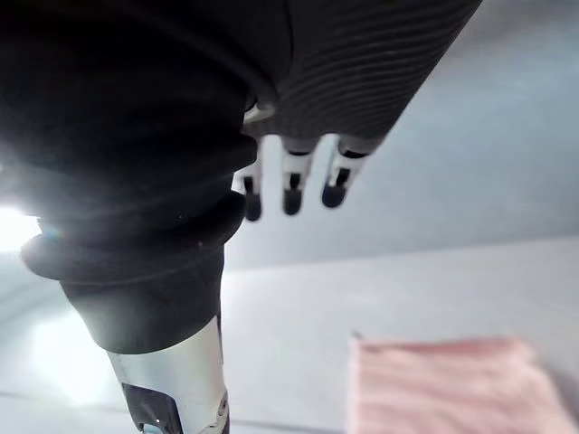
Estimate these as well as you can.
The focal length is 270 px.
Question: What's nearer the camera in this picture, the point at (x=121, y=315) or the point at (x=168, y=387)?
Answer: The point at (x=121, y=315)

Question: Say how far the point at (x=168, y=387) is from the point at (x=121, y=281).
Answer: Roughly 2.9 in

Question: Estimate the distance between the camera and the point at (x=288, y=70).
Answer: Roughly 2.6 in

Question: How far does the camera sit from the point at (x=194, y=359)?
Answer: Roughly 4.2 in

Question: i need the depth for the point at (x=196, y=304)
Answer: Roughly 3.3 in

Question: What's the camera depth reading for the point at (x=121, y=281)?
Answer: Roughly 2.6 in

